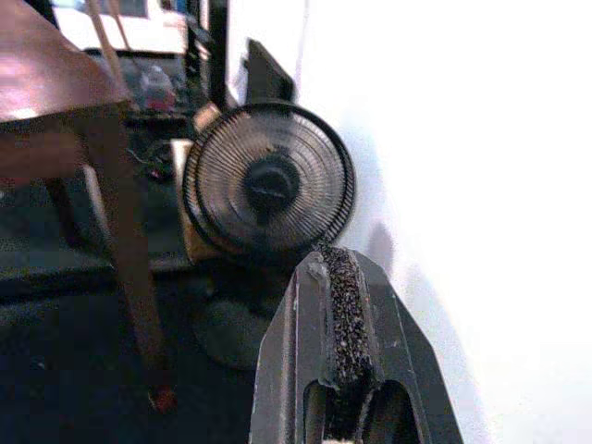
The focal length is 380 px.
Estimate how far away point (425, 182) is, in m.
0.62
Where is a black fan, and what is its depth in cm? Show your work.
Location: (270, 182)
Endpoints: (196, 228), (339, 139)
Apparent size = sqrt((339 - 196)**2 + (228 - 139)**2) = 168 px
Actual size ~ 31.6 cm
Distance = focal length * actual size / apparent size = 380 * 31.6 / 168 = 71.5 cm
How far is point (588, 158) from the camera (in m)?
0.38
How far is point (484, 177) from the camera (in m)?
0.51
